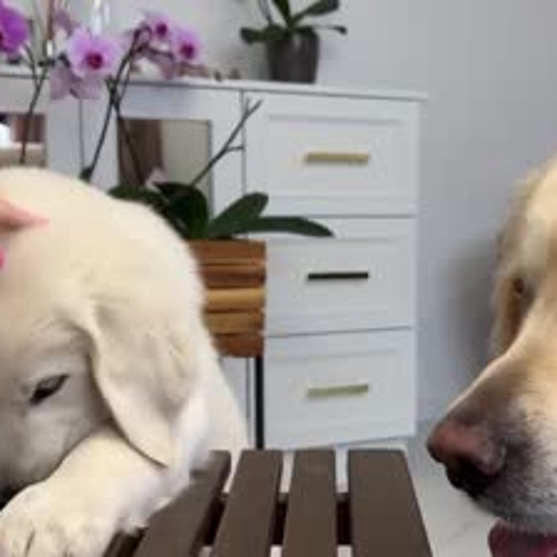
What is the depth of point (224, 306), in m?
2.287
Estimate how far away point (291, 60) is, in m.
2.996
